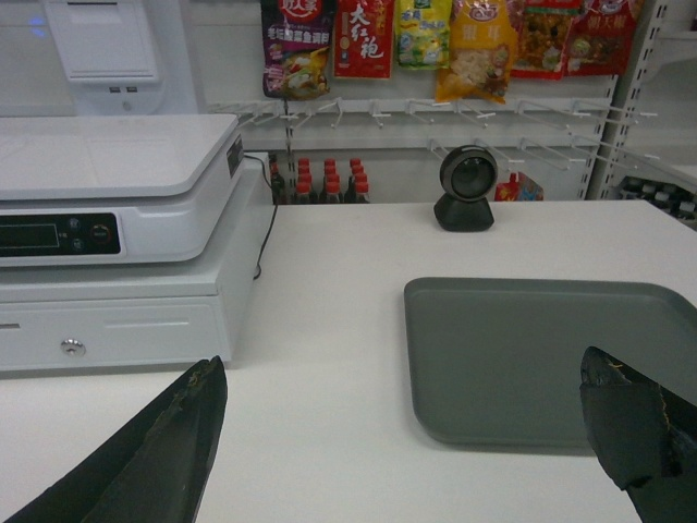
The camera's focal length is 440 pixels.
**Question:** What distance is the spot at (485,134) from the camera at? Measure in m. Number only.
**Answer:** 1.213

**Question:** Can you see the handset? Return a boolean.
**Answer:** false

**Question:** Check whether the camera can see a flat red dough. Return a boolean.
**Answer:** false

